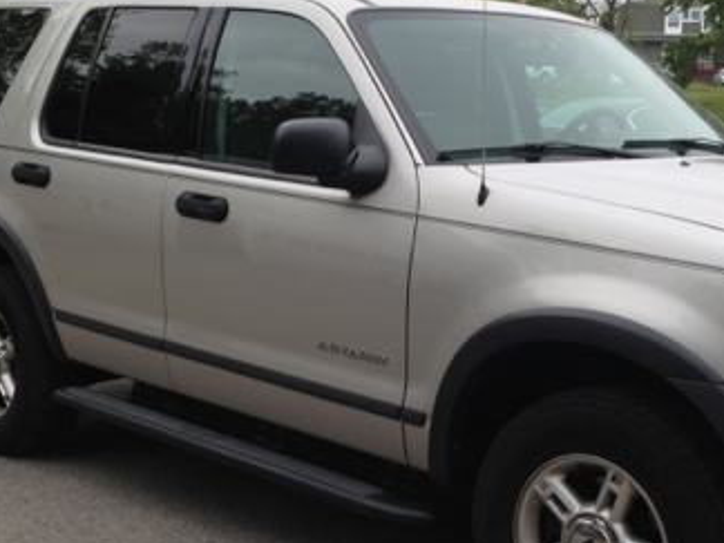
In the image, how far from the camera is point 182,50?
4.76m

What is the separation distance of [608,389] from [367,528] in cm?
174

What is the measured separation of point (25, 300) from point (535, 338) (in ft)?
8.83

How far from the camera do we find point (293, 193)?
13.6ft

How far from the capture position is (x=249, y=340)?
4.30 meters

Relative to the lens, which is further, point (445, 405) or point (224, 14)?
point (224, 14)

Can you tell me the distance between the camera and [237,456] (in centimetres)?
432

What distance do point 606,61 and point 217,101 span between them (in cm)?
143

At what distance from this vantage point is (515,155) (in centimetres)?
401

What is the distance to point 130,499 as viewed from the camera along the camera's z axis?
5.16 metres

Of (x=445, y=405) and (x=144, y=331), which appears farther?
(x=144, y=331)

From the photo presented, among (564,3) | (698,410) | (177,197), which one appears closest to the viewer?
(698,410)

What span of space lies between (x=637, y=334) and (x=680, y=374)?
0.15m

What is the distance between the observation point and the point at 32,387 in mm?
5423

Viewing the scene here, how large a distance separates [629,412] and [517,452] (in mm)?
384

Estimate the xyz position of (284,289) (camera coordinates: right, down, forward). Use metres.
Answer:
(-0.24, 0.06, 4.15)

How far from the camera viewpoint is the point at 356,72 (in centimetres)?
408

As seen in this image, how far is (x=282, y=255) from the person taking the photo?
13.6 ft

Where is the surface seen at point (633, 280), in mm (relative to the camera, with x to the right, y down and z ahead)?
(689, 22, 3251)

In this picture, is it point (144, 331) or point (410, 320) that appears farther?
point (144, 331)

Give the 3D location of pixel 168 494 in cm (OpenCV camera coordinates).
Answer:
(-76, 89, 523)

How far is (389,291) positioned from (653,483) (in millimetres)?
1028

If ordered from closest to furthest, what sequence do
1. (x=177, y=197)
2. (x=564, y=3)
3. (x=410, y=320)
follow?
1. (x=410, y=320)
2. (x=177, y=197)
3. (x=564, y=3)
